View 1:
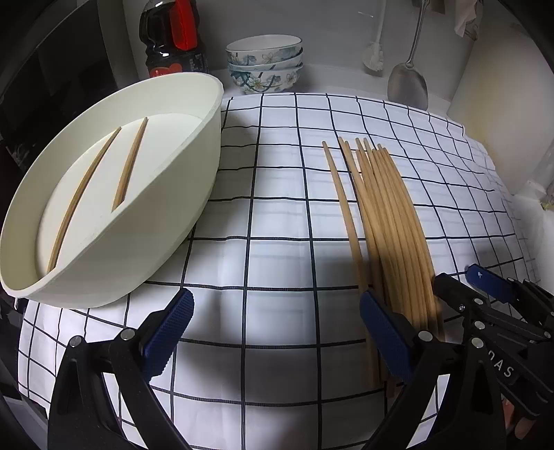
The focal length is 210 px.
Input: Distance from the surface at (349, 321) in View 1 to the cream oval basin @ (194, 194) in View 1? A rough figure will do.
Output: The real-world distance between the cream oval basin @ (194, 194) in View 1 and the surface at (349, 321) in View 1 is approximately 13 cm.
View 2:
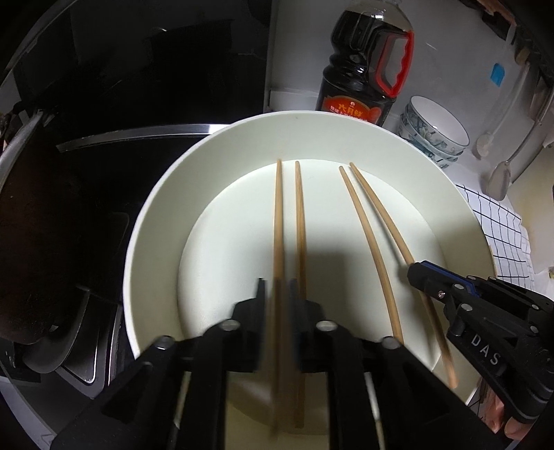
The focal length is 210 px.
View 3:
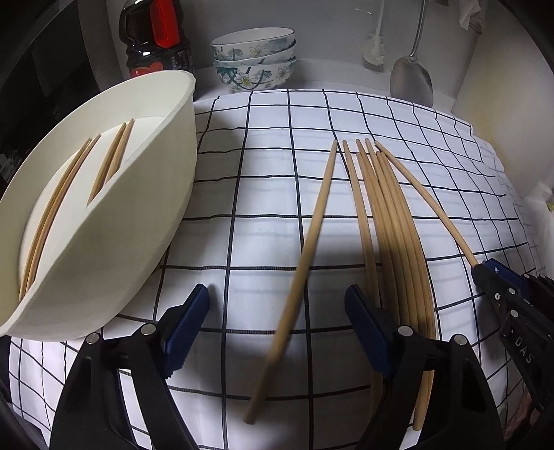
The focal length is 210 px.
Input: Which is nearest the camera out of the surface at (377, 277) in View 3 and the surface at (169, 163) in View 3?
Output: In the depth comparison of the surface at (377, 277) in View 3 and the surface at (169, 163) in View 3, the closer one is the surface at (169, 163) in View 3.
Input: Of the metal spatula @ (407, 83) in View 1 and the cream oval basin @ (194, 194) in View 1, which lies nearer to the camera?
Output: The metal spatula @ (407, 83) in View 1 and the cream oval basin @ (194, 194) in View 1 differ in depth, and the closer of them is the cream oval basin.
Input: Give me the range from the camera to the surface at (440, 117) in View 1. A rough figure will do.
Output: The estimated depth of the surface at (440, 117) in View 1 from the camera is 26 cm.
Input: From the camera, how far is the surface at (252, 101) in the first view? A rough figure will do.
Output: The distance between the lens and the surface at (252, 101) in the first view is 25 cm.
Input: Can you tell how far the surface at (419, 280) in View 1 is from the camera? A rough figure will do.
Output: The distance from the camera to the surface at (419, 280) in View 1 is 14 cm.
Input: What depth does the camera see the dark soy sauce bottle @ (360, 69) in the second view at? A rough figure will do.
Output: The estimated depth of the dark soy sauce bottle @ (360, 69) in the second view from the camera is 17 cm.
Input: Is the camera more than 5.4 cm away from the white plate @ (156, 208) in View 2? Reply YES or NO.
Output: YES.
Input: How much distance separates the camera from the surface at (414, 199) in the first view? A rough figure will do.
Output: The z-distance from the camera to the surface at (414, 199) in the first view is 19 cm.
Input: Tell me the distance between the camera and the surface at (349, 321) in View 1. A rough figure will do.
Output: The camera is separated from the surface at (349, 321) in View 1 by 13 cm.
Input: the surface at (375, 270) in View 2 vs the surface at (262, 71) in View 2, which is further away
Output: Of the pair the surface at (375, 270) in View 2 and the surface at (262, 71) in View 2, the one farther out is the surface at (262, 71) in View 2.
